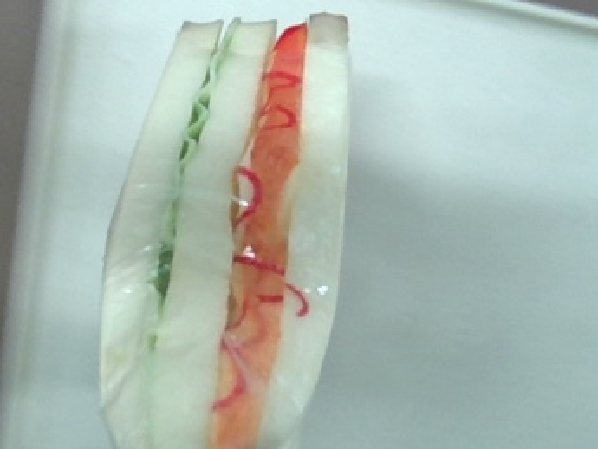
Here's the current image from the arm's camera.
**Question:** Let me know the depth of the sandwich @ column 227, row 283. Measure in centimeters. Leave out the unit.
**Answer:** 13.4

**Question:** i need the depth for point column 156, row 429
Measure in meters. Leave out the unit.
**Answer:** 0.119

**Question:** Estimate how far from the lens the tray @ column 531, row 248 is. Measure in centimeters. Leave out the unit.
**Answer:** 27.8

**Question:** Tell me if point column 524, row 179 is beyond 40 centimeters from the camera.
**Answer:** No

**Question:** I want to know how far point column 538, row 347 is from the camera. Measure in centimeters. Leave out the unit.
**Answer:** 29.0

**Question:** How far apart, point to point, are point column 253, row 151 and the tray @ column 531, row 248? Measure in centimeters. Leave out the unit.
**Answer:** 16.5

